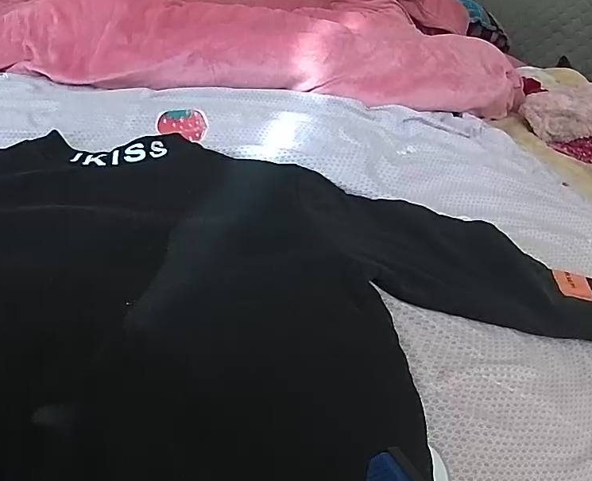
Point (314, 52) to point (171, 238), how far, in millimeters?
427
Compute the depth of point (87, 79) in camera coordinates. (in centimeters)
62.7
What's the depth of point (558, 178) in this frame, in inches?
26.5
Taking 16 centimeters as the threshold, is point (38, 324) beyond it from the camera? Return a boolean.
True
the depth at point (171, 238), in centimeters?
35.3
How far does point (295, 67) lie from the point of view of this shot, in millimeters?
660
